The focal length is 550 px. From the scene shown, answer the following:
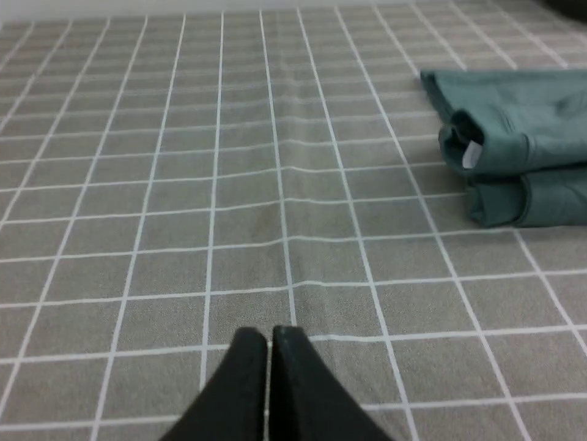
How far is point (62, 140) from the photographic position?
45.9 centimetres

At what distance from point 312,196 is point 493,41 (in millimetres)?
340

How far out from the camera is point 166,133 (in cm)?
46.8

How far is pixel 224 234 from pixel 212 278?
42 millimetres

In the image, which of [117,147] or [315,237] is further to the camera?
[117,147]

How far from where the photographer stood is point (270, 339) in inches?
10.42

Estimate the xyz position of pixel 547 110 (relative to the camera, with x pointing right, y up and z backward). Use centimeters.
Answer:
(18.1, 7.8, -41.0)

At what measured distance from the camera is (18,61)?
1.965ft

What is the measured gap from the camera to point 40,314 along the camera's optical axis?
30.4cm

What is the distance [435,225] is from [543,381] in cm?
12.1

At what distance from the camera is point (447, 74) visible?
0.521 metres

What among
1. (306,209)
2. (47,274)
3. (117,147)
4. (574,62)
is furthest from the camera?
(574,62)

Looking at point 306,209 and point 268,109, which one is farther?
point 268,109

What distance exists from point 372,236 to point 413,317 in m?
0.070

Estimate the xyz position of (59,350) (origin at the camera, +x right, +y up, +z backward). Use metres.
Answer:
(-0.124, -0.068, -0.284)

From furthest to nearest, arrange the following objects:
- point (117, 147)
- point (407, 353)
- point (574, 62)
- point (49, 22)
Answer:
point (49, 22) > point (574, 62) > point (117, 147) > point (407, 353)

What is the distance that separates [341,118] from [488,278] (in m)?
0.209

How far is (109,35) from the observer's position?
2.166 feet

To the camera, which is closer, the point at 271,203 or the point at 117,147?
the point at 271,203

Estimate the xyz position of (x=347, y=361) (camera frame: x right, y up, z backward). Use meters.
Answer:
(0.027, -0.071, -0.278)

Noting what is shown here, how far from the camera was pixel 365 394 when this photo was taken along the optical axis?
0.864ft

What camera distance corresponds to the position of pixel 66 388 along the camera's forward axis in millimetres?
266

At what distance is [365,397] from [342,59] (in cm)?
40.8
